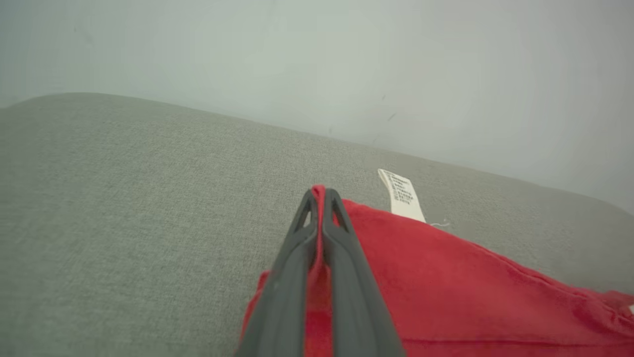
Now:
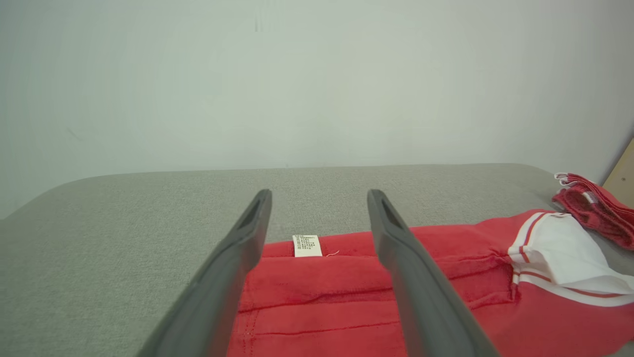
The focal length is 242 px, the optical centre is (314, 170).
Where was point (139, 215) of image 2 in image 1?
[125, 173]
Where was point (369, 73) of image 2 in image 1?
[477, 36]
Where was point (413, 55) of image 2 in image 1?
[544, 26]
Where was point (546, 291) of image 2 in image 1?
out of view
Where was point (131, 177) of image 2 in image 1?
[134, 105]
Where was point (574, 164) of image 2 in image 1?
out of view
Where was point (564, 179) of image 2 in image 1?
out of view
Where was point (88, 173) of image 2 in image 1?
[95, 85]
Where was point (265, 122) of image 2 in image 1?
[319, 70]
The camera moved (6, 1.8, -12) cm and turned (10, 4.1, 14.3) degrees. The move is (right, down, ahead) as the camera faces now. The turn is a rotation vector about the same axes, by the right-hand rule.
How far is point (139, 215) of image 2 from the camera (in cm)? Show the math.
In image 1: (125, 173)
Lens distortion: small
Without the rotation = (125, 173) rotated by (-10, -4.1, -14.3) degrees = (101, 271)
Parallax in y = 271 - 215 = 56 px
Pixels from centre = 271 - 170 = 101 px
Depth = (focal length * move down - pixels from centre * move ahead) / parallax = (242 * 1.8 - 101 * (-12)) / 56 = (435.6 - (-1212)) / 56 = 1647.6 / 56 = 29.4 cm
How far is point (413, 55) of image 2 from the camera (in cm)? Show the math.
In image 1: (544, 26)
Lens distortion: too large to triangulate
Depth ≈ 57.5 cm
